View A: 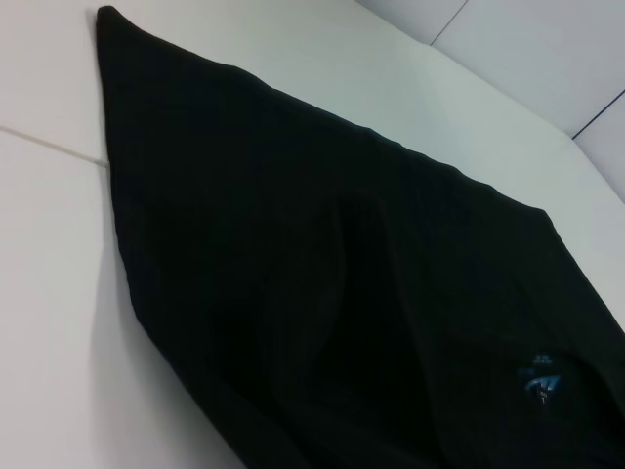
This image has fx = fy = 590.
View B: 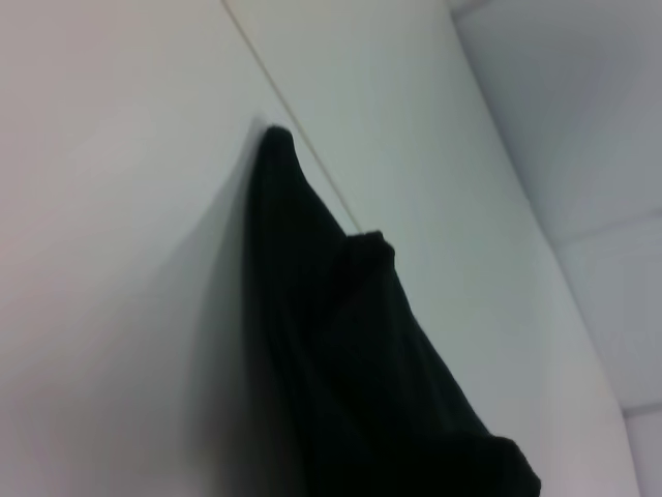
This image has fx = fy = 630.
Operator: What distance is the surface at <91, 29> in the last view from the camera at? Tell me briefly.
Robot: The camera is 20.1 cm from the surface at <91, 29> in the last view.
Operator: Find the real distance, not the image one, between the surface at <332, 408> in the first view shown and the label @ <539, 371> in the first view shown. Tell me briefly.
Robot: The distance is about 21.1 cm.
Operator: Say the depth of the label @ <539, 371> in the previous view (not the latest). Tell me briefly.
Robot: 42.7 cm or so.
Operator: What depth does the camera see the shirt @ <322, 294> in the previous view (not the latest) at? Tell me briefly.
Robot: It's roughly 33.3 cm from the lens.
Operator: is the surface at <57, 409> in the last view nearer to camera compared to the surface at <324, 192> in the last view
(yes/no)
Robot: Yes.
